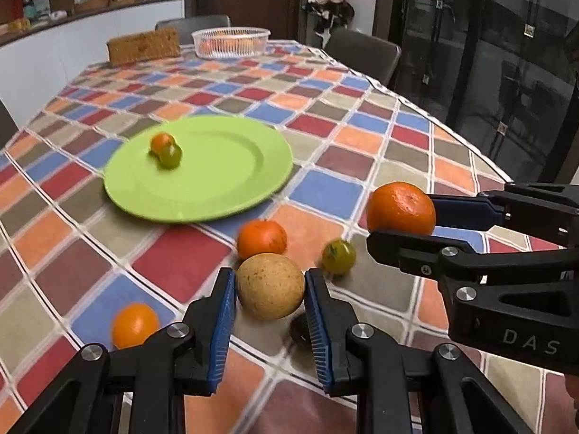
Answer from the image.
Find the true width of the green fruit located at x=340, y=255. Answer in mm.
27

I want the one farther from the camera, the tan fruit located at x=268, y=281 or the green fruit located at x=340, y=255.
green fruit

Tell me which of the wicker box located at x=160, y=43 and the small orange tomato located at x=160, y=140 sits nearer to the lens.
small orange tomato

In the real world, how wide is the tan fruit located at x=268, y=281, in mm?
26

Give me the range from the camera to the green plate. Answer in mm.
342

